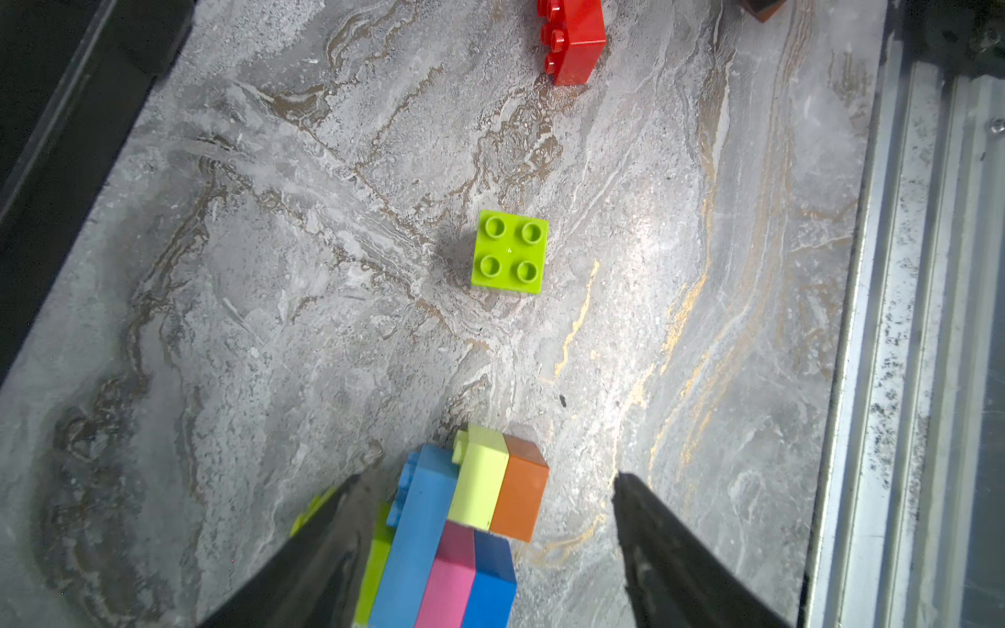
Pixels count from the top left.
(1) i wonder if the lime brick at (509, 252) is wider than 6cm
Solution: no
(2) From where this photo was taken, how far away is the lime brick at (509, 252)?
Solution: 15.3cm
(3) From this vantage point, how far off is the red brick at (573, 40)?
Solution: 16.9cm
